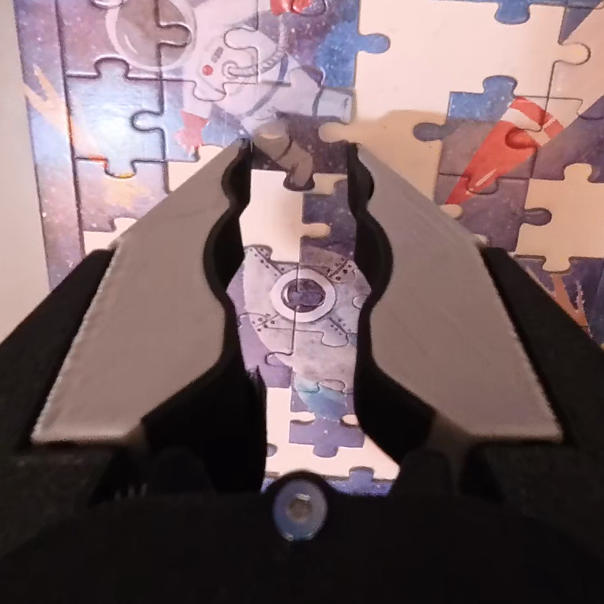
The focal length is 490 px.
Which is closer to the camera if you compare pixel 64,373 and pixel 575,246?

pixel 64,373

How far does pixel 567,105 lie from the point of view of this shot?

144 millimeters

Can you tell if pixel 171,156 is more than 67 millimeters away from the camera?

yes

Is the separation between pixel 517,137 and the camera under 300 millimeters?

yes

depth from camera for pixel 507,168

156 millimeters

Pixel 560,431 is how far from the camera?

68 millimeters

